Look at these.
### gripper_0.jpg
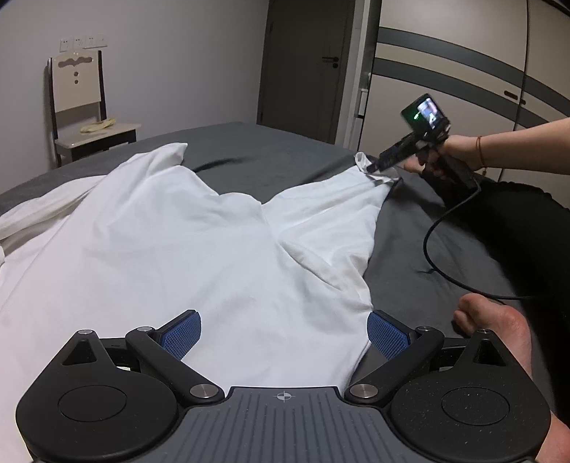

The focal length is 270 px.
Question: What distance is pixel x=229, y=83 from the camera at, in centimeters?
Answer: 210.6cm

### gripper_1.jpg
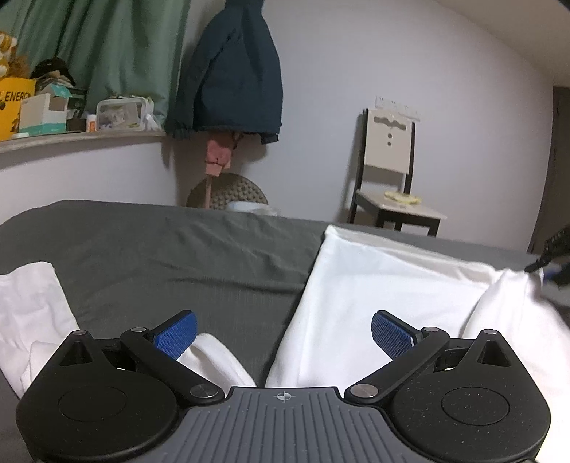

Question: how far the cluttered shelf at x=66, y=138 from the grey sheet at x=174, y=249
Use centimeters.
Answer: 45.7cm

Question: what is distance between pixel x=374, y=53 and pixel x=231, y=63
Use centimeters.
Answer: 94.4cm

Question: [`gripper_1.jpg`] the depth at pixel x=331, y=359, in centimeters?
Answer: 18.1cm

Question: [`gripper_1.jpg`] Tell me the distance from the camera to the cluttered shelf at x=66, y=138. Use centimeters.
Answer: 44.9cm

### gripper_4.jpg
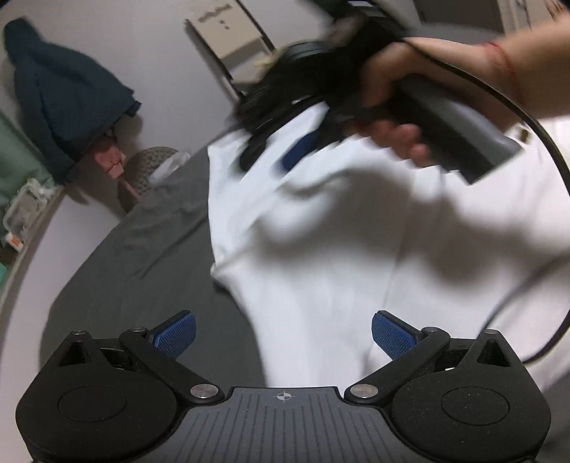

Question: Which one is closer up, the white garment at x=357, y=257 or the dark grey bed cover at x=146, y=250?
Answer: the white garment

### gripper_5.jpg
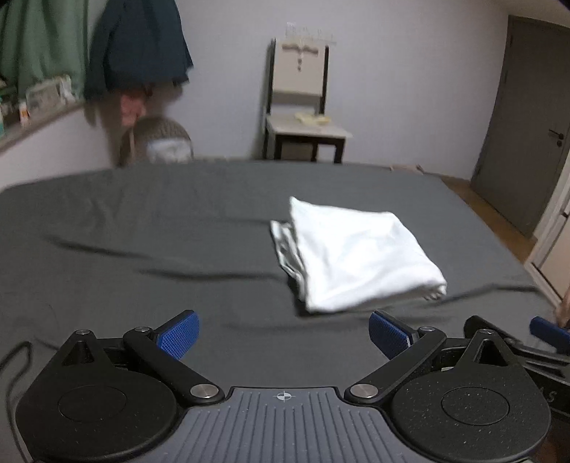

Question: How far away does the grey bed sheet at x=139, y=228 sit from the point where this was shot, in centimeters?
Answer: 39.8cm

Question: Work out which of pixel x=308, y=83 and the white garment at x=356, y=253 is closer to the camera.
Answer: the white garment at x=356, y=253

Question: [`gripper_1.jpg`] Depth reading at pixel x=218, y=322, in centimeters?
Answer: 21.7cm

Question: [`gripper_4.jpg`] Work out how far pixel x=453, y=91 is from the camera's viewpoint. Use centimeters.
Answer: 12.7cm

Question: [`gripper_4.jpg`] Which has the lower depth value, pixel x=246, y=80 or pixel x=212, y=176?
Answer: pixel x=212, y=176

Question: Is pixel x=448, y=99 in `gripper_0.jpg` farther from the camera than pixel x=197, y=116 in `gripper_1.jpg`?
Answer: yes

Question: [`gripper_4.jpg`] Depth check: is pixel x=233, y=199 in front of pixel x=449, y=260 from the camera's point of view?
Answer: no

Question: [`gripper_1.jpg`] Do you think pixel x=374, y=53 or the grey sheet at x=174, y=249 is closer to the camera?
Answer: the grey sheet at x=174, y=249

